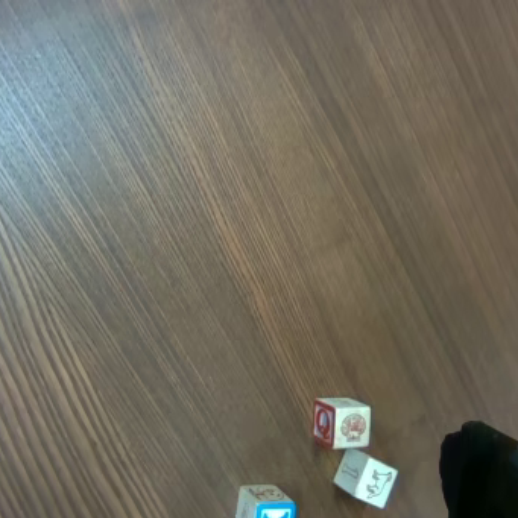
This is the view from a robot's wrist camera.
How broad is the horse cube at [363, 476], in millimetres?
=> 40
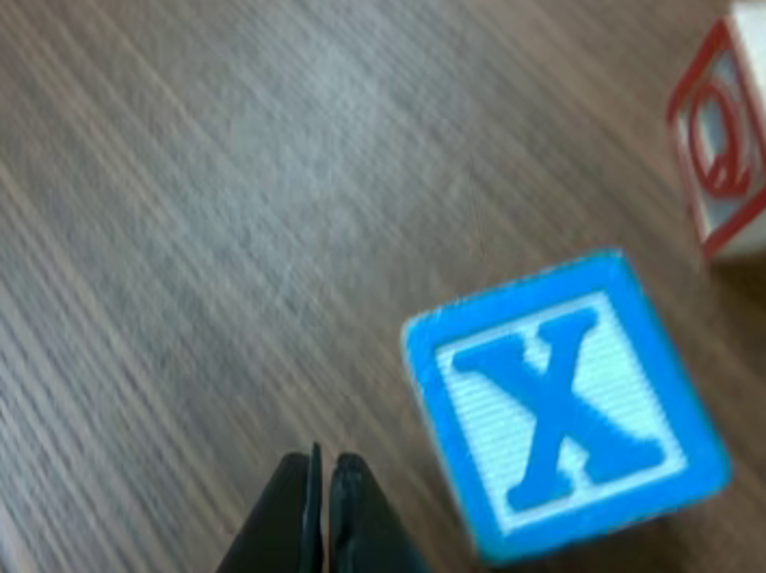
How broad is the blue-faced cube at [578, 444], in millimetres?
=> 30
